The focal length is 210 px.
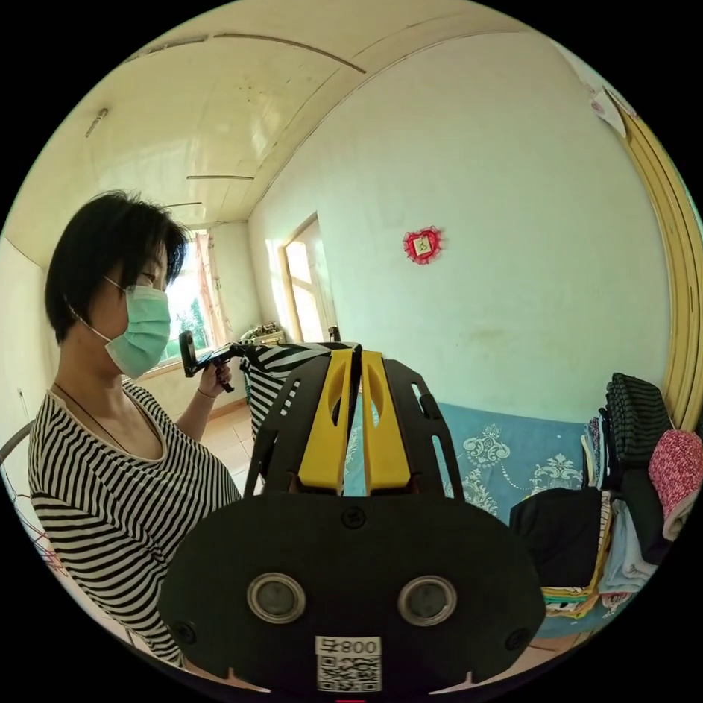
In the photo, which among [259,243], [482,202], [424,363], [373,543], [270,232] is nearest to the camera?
[373,543]

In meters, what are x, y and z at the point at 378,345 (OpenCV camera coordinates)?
(0.237, -0.054, 1.823)

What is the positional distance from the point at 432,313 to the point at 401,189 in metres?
0.95

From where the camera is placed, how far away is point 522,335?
95.2 cm

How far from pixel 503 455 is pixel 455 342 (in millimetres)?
756

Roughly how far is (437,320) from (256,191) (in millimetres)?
3785

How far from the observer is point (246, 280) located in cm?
379.3

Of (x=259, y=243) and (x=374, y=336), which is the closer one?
(x=374, y=336)

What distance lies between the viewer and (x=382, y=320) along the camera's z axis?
173.6 cm

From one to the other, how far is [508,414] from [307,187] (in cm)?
299.5

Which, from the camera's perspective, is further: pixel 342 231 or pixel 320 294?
pixel 320 294

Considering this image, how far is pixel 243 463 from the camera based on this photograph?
1.95m

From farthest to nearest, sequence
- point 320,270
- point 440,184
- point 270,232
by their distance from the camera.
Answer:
1. point 270,232
2. point 320,270
3. point 440,184

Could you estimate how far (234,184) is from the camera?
2.42 m

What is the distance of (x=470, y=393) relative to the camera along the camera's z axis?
1.28 m

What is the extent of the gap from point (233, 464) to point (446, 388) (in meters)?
2.32

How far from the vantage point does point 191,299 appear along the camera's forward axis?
315.6 cm

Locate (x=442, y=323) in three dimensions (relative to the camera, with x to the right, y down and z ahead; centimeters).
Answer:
(61.4, -19.3, 133.1)

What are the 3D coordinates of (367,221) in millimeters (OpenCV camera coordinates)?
(133, -1091, 1574)

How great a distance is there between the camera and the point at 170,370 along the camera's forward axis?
2.86 meters

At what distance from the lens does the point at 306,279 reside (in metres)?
2.66

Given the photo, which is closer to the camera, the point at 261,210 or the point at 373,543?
the point at 373,543

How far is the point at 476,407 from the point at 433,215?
1.31m
